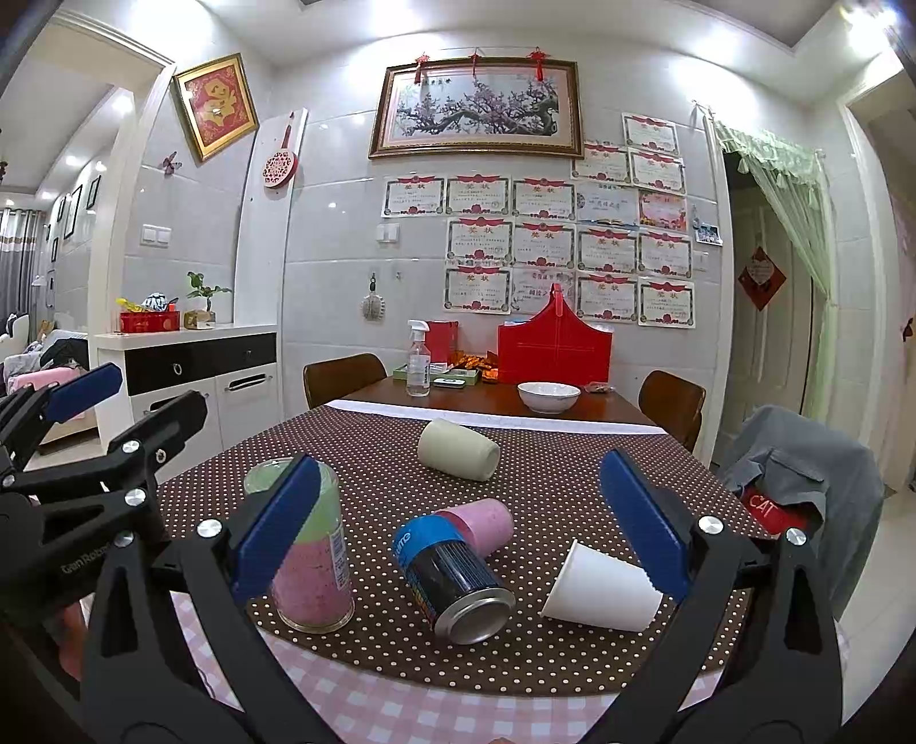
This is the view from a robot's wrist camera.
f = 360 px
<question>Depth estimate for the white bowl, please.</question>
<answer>33.4 in</answer>
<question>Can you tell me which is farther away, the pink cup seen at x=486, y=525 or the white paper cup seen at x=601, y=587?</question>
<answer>The pink cup</answer>
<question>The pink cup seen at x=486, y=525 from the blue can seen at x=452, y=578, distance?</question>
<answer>3.9 in</answer>
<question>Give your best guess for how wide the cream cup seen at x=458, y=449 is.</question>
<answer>2.9 in</answer>
